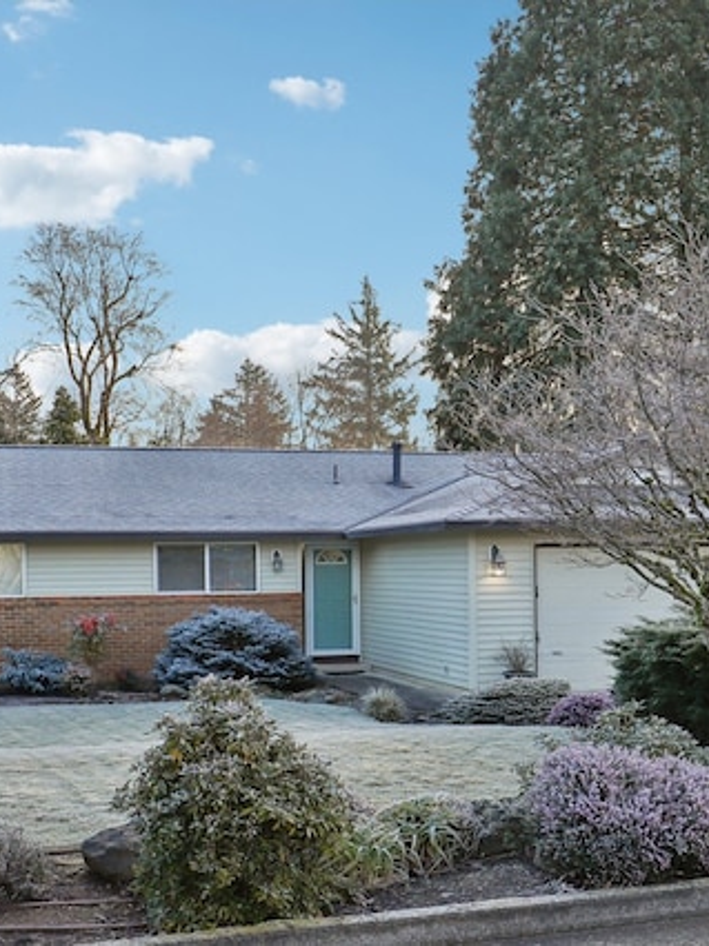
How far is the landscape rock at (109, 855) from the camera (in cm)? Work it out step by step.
Opposite edges: (116, 825), (116, 886)
Physical size ≈ 29.1 cm
Size in the image = 886 - 825 = 61 px
Focal length ≈ 1120 px
Depth = focal length * physical size / size in the image = 1120 * 29.1 / 61 = 534.3 cm
